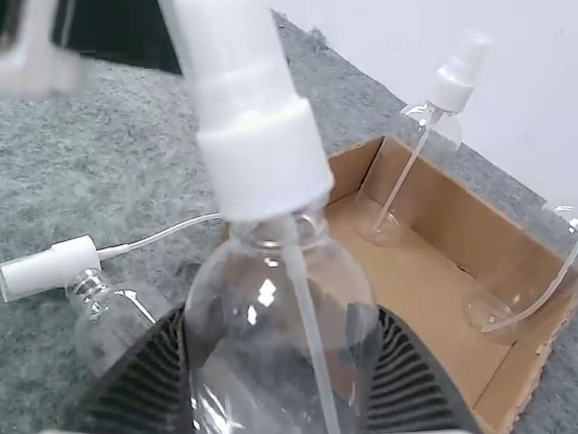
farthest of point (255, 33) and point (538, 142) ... Point (538, 142)
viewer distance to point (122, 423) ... 8 cm
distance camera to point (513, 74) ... 54 cm
